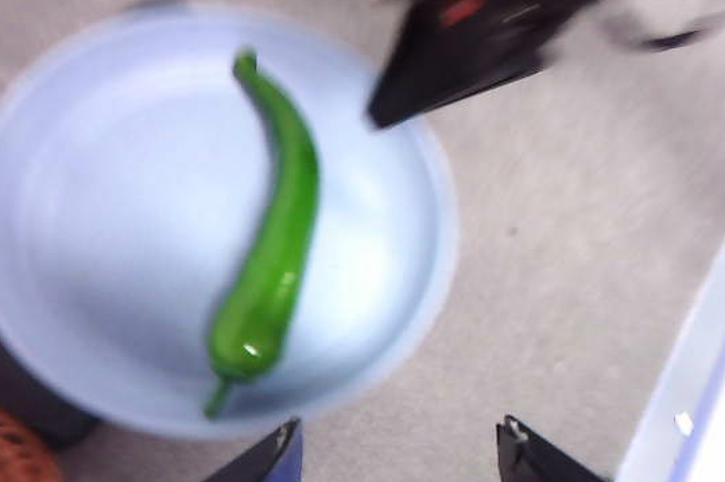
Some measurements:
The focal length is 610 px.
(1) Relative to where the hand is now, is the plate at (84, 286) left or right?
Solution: That's left.
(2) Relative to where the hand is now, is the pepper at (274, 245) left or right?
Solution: That's left.
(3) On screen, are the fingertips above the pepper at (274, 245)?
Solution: No.
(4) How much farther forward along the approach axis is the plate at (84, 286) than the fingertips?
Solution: 5.3in from the fingertips.
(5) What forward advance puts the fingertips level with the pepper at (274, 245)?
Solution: Around 5.5in to go.
